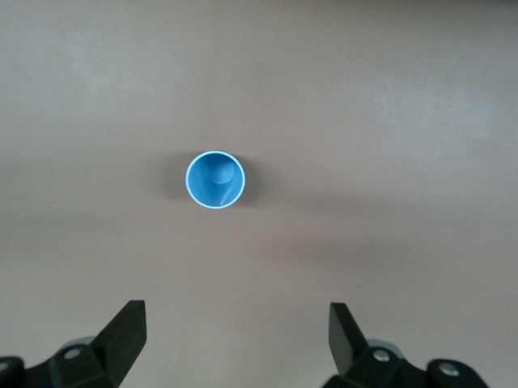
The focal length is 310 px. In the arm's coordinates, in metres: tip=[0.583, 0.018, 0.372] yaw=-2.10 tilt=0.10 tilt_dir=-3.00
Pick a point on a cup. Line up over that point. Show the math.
Cup: pixel (214, 175)
Spot straight below the gripper: (238, 188)
Gap right in the image ≈ -0.040 m
Gap up in the image ≈ 0.022 m
Image right, in the arm's axes = (cos(yaw), sin(yaw)) = (cos(-2.10), sin(-2.10)) = (-0.505, -0.863)
Image up, in the arm's axes = (-sin(yaw), cos(yaw)) = (0.863, -0.505)
Move = gap right * image right + gap up * image up = -0.040 * (-0.505, -0.863) + 0.022 * (0.863, -0.505) = (0.039, 0.023) m
Goal = tip + move = (0.583, 0.018) + (0.039, 0.023) = (0.622, 0.041) m
Length of the move = sqrt(0.039^2 + 0.023^2) = 0.045 m
Lined up already (within 0.02 m)? 0.045 >= 0.02, so no
